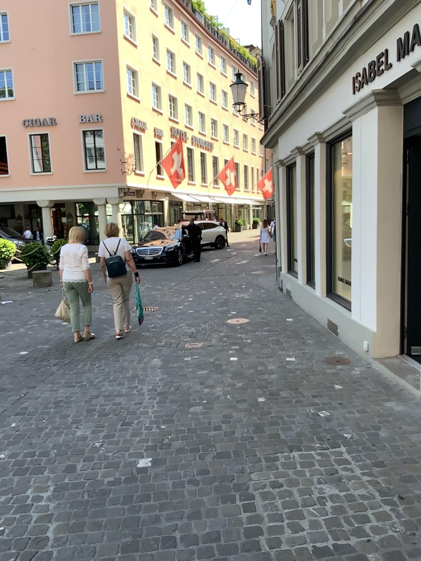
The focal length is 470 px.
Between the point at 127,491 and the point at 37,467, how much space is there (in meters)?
0.75

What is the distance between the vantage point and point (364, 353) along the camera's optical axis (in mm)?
4988

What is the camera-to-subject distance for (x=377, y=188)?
4598mm

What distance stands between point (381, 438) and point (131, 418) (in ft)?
6.25

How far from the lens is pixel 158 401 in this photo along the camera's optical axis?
4148mm

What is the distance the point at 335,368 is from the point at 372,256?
118 centimetres

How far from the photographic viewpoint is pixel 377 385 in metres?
4.14

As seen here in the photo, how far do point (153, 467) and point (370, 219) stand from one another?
3191 mm

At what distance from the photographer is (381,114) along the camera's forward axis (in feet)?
14.6

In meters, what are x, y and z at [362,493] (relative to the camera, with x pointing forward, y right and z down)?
(2.61, 0.84, 1.19)

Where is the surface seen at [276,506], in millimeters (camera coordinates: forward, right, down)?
(2549, 352, 1235)

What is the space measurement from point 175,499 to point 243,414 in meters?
1.19

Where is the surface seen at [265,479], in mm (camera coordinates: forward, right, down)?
(2799, 322, 1199)

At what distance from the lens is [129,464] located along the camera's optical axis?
3092mm

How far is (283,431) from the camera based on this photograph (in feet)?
11.2

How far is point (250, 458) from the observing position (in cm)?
307

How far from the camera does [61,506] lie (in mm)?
2693
